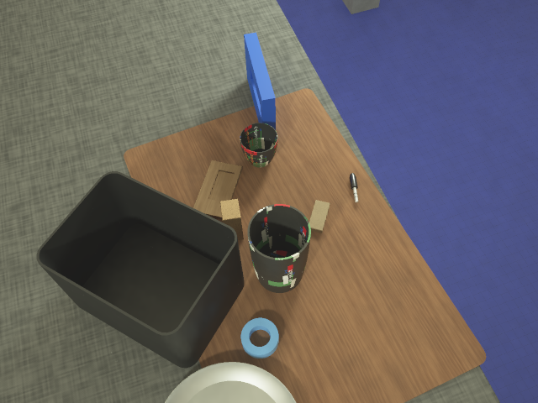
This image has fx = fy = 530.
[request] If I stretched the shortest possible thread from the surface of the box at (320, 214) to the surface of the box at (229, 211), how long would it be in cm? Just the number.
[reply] 10.9
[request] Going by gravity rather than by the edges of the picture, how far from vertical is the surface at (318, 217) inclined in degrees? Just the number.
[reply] 90
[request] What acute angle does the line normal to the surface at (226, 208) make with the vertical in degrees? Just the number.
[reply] 0
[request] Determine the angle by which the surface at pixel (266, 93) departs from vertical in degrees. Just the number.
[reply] 90
